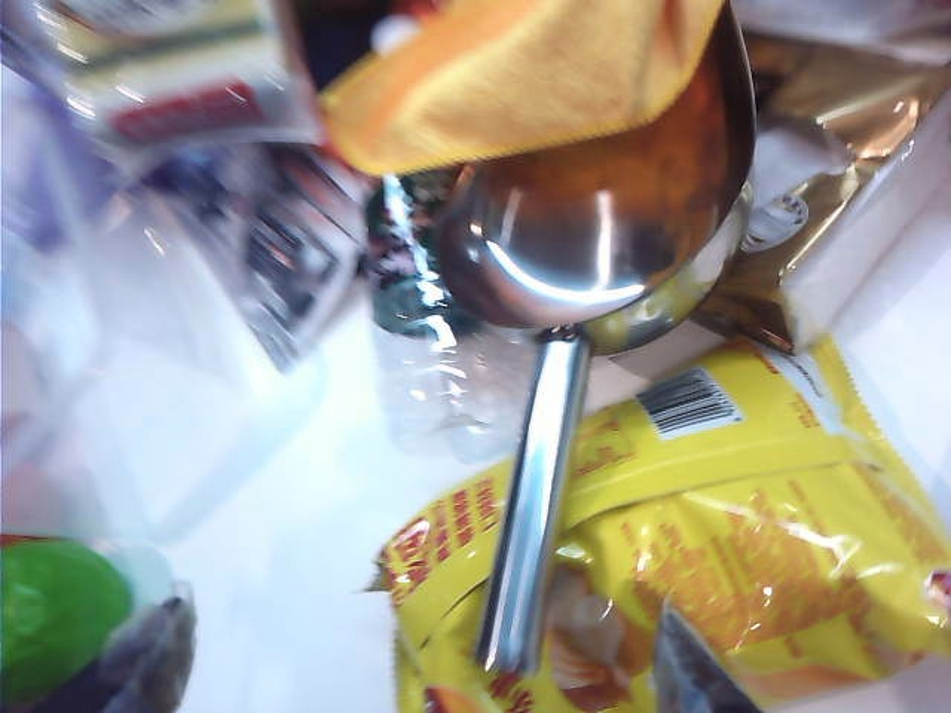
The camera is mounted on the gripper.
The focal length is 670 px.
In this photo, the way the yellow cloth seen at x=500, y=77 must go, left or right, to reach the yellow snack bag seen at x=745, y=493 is right.
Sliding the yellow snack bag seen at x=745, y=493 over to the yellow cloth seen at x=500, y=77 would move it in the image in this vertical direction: up.
